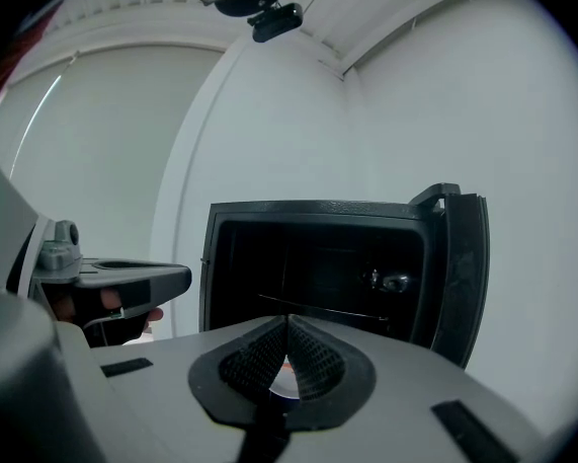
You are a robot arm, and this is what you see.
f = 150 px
Guess how far the surface at x=226, y=199 is from the lens. In centimeters, please. Round it. Reply in plain English. The depth of the surface at x=226, y=199 is 67 cm.
The surface at x=224, y=144 is how far from the camera? In centimeters, please. Round it. Reply in plain English. From the viewpoint of this photo, the surface at x=224, y=144 is 71 cm away.
Which object, the surface at x=194, y=217 or the surface at x=305, y=210, has more distance to the camera? Reply in plain English. Looking at the surface at x=194, y=217 and the surface at x=305, y=210, the one further back is the surface at x=194, y=217.
